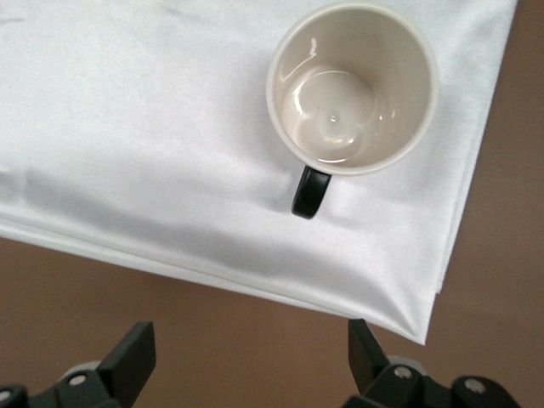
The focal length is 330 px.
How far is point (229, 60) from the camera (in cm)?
26.4
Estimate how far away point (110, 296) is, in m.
0.286
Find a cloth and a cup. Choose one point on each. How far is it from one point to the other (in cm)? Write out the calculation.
Cloth: at (146, 161), depth ≈ 26.9 cm
Cup: at (352, 80), depth ≈ 25.9 cm
Gap in the image plane ≈ 17.8 cm
Depth gap = 26.9 − 25.9 = 1.0 cm
Straight-line distance = √(gap in the image plane² + depth gap²) = √(17.8² + 1.0²) = 17.8 cm
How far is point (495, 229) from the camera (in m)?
0.266
